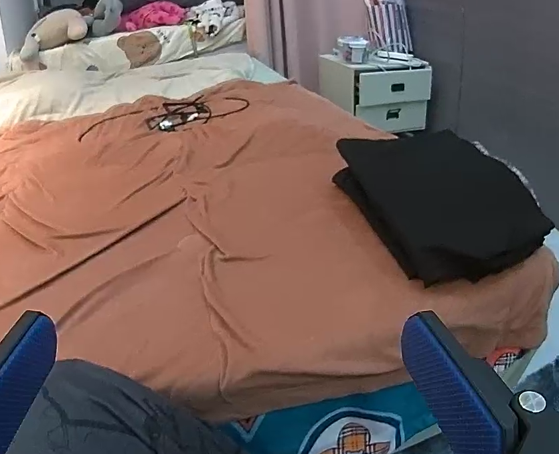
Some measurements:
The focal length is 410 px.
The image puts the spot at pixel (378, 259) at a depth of 15.7 inches.
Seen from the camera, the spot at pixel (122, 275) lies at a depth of 15.0 inches.
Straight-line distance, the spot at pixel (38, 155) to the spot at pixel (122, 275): 16.3 inches.
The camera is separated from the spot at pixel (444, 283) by 14.4 inches.
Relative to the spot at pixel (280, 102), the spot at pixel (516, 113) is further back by 28.9 inches.
